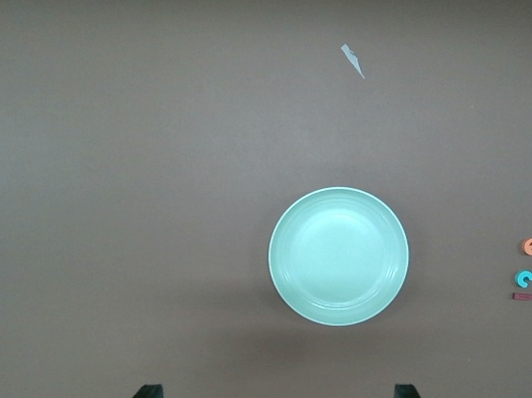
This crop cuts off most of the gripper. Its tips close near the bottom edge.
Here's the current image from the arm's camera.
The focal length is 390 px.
> remaining TCP advance to the green plate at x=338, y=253?
409 millimetres
> left or right of the gripper, the green plate?
Right
